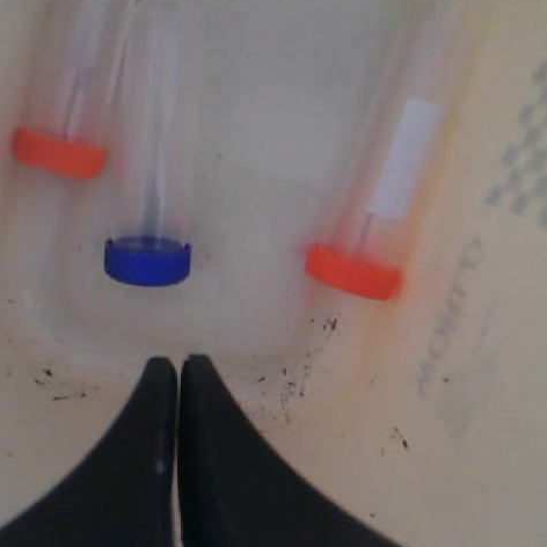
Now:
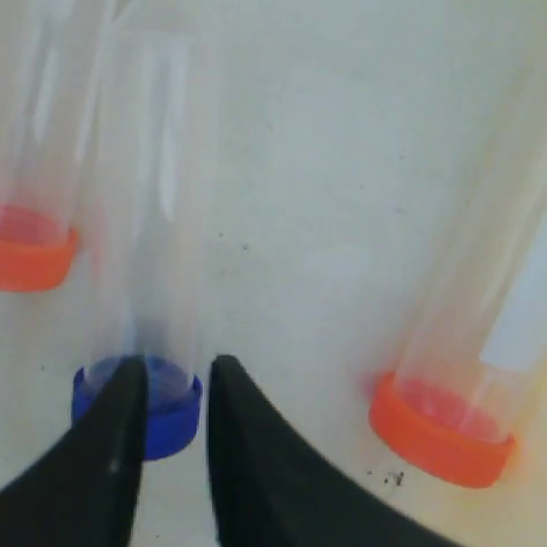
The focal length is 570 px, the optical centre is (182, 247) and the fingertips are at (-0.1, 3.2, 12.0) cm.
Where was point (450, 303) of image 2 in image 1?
[355, 183]
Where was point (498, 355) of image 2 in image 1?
[384, 209]
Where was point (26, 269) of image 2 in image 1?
[77, 158]
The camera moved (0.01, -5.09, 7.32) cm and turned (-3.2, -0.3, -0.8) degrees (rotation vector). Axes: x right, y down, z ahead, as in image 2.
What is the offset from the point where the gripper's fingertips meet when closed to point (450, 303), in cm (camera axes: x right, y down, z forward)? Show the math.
Same point in image 1: (355, 183)
Lens distortion: small
With the camera's turn undone = (355, 183) rotated by (3.2, 0.3, 0.8) degrees = (361, 153)
Disparity in y = 153 - 303 = -150 px
Pixels from centre = 153 - 247 = -94 px
Depth = (focal length * move down - pixels from centre * move ahead) / disparity = (570 * (-5.09) - (-94) * 7.32) / (-150) = (-2901.3 - (-688.08)) / (-150) = -2213.22 / (-150) = 14.8 cm
Right of the camera = (x - centre x) * depth / focal length = (450 - 182) * 14.8 / 570 = 7.0 cm
Down from the camera = (y - centre y) * depth / focal length = (303 - 247) * 14.8 / 570 = 1.5 cm
Offset = (right, down, depth) - fingertips = (7.0, 1.5, 14.8) - (-0.1, 3.2, 12.0) = (7.1, -1.7, 2.8) cm
Would closing now pinch that exact spot? no
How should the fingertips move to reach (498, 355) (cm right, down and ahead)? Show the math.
Same point in image 1: (384, 209)
Lens distortion: small
With the camera's turn undone = (384, 209) rotated by (3.2, 0.3, 0.8) degrees = (389, 180)
Disparity in y = 180 - 355 = -175 px
Pixels from centre = 180 - 247 = -67 px
Depth = (focal length * move down - pixels from centre * move ahead) / disparity = (570 * (-5.09) - (-67) * 7.32) / (-175) = (-2901.3 - (-490.44)) / (-175) = -2410.86 / (-175) = 13.8 cm
Right of the camera = (x - centre x) * depth / focal length = (498 - 182) * 13.8 / 570 = 7.7 cm
Down from the camera = (y - centre y) * depth / focal length = (355 - 247) * 13.8 / 570 = 2.6 cm
Offset = (right, down, depth) - fingertips = (7.7, 2.6, 13.8) - (-0.1, 3.2, 12.0) = (7.8, -0.6, 1.8) cm
Would closing now pinch that exact spot? no
